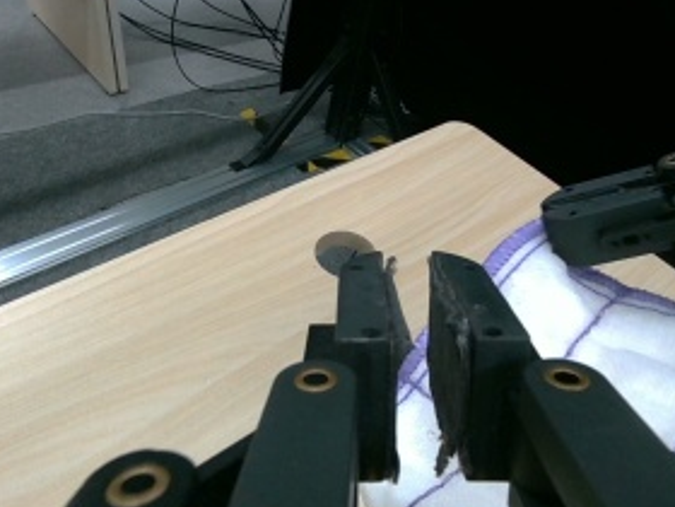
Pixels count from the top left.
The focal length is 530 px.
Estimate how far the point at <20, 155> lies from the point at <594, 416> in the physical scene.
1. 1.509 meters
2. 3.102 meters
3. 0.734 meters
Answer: 1
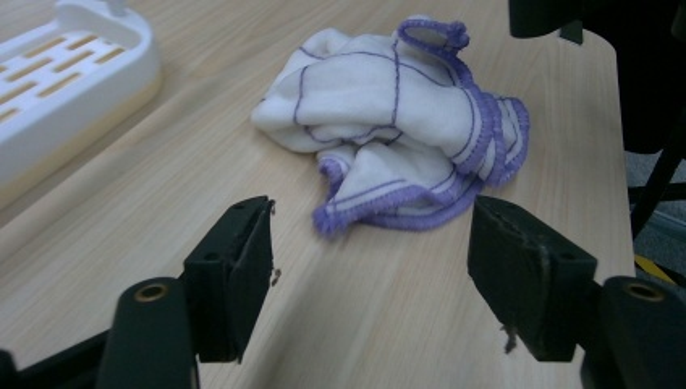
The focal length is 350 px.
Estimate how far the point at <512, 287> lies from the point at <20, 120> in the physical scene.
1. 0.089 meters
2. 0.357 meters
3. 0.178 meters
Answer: 3
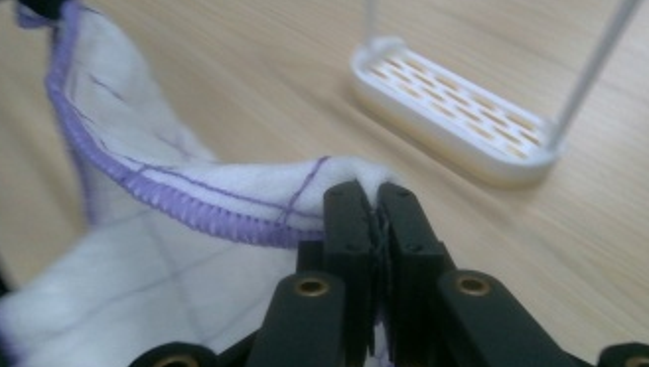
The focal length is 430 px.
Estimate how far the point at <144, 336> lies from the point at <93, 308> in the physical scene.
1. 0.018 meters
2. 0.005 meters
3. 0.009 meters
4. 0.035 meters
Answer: 4
